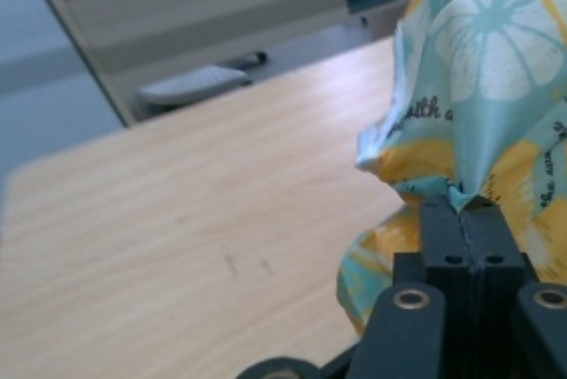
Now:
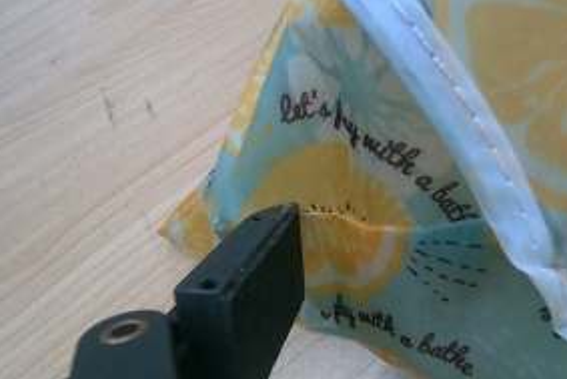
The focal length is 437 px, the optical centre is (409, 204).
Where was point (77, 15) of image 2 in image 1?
[200, 187]
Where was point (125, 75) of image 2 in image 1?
[243, 238]
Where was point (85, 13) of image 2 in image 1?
[207, 187]
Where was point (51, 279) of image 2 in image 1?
out of view
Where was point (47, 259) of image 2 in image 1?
out of view
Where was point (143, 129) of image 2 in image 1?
[261, 282]
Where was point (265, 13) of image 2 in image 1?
[358, 204]
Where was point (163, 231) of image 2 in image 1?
hidden
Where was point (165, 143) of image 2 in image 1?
[281, 294]
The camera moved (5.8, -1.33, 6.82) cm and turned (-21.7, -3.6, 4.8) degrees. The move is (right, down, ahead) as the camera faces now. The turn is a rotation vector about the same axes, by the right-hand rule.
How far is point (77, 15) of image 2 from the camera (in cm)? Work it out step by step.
Same point in image 1: (200, 187)
Lens distortion: small
With the camera's turn undone = (200, 187) rotated by (21.7, 3.6, -4.8) degrees = (209, 32)
Disparity in x = 209 − 77 = 132 px
Pixels from centre = 209 − 409 = -200 px
Depth = (focal length × move right − pixels from centre × move ahead) ÷ disparity = (437 × 5.8 − (-200) × 6.82) ÷ 132 = (2534.6 − (-1364)) ÷ 132 = 3898.6 ÷ 132 = 29.5 cm
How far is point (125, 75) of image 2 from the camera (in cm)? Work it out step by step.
Same point in image 1: (243, 238)
Lens distortion: small
With the camera's turn undone = (243, 238) rotated by (21.7, 3.6, -4.8) degrees = (265, 83)
Disparity in x = 265 − 125 = 140 px
Pixels from centre = 265 − 409 = -144 px
Depth = (focal length × move right − pixels from centre × move ahead) ÷ disparity = (437 × 5.8 − (-144) × 6.82) ÷ 140 = (2534.6 − (-982.08)) ÷ 140 = 3516.68 ÷ 140 = 25.1 cm
